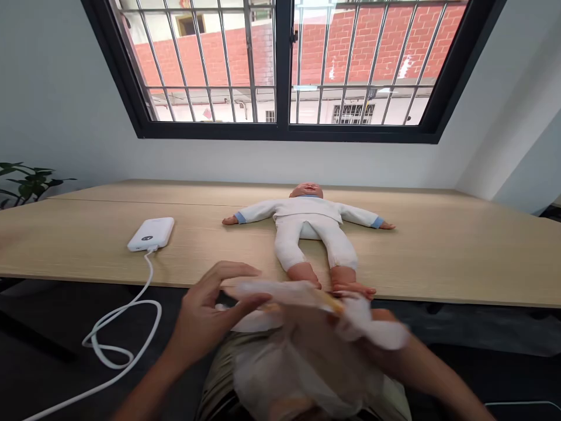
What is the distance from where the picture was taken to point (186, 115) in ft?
16.633

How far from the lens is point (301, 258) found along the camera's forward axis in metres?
0.330

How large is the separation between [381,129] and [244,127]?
2.189ft

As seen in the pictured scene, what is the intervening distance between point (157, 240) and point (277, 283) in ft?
1.212

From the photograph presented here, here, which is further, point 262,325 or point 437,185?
point 437,185

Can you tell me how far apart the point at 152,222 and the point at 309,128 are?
2.718 feet

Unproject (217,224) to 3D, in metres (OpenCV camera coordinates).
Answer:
(-0.181, 0.054, 0.545)

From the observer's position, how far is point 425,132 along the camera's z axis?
0.832 metres

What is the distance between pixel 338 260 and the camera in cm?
32.0

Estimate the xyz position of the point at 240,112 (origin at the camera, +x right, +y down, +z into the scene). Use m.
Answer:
(-1.022, -3.349, 4.789)

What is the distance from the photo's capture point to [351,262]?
12.39 inches

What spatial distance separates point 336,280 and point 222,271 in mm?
196

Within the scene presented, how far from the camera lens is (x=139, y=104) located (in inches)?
33.56

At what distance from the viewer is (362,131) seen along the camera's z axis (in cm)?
88.7

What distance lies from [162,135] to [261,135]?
485 millimetres

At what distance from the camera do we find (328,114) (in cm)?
414.9

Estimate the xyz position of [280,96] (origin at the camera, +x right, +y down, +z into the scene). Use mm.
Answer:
(1, -644, 787)

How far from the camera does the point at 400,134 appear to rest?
878mm

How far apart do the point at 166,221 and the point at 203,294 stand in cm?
39.5
